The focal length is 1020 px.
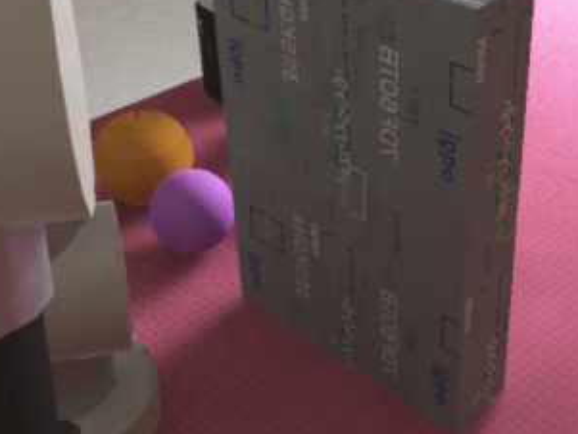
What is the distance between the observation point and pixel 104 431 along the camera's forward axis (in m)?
0.639

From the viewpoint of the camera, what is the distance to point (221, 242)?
33.02 inches

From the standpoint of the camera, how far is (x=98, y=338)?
602 mm

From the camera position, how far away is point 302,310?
2.386 feet

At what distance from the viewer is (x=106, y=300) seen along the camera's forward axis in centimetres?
58.9

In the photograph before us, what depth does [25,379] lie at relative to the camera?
0.325 metres

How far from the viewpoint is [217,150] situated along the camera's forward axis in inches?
37.47

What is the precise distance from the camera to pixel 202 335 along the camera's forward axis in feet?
2.469

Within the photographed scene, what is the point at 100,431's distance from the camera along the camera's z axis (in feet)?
2.096
